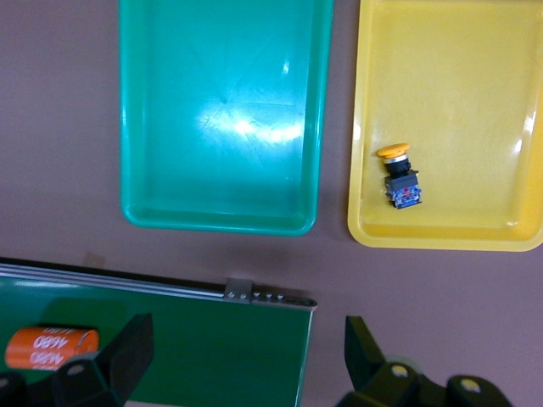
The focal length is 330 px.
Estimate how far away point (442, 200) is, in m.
0.44
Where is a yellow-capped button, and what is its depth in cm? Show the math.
Position in the image: (394, 150)
Endpoints: (378, 155), (409, 146)
Size in pixels = √((409 − 378)² + (155 − 146)²) = 32 px
True size ≈ 3.8 cm
Distance from the camera = focal length × true size ÷ size in pixels = 330 × 3.8 ÷ 32 = 39.2 cm
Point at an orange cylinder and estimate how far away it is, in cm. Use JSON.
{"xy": [42, 348], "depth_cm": 37.6}
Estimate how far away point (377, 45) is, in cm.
41.1
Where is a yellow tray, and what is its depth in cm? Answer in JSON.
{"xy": [450, 84], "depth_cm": 41.8}
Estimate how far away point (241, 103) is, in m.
0.42
